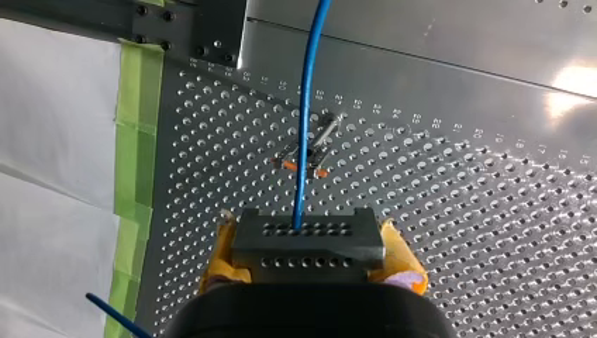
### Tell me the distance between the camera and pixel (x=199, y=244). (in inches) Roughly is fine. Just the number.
21

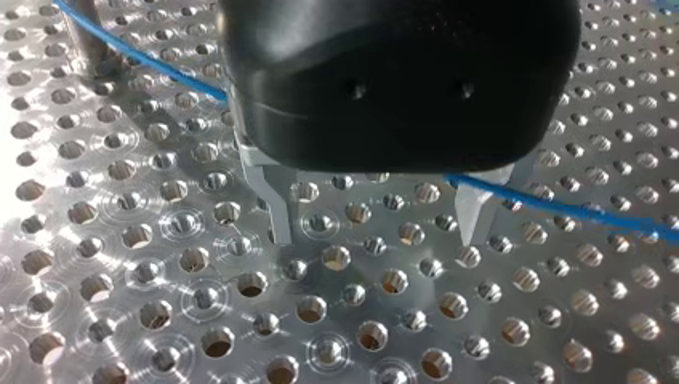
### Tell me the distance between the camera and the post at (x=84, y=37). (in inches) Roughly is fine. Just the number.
7

